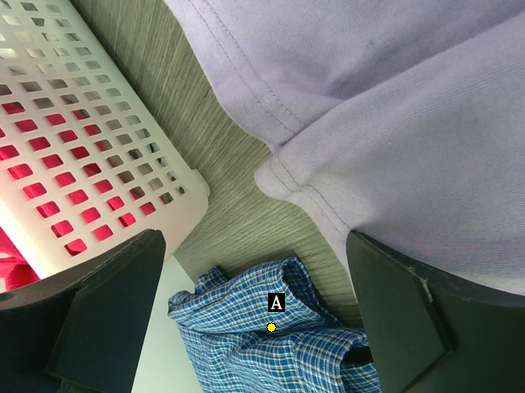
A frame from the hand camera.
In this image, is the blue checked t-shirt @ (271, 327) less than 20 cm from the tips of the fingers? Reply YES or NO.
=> YES
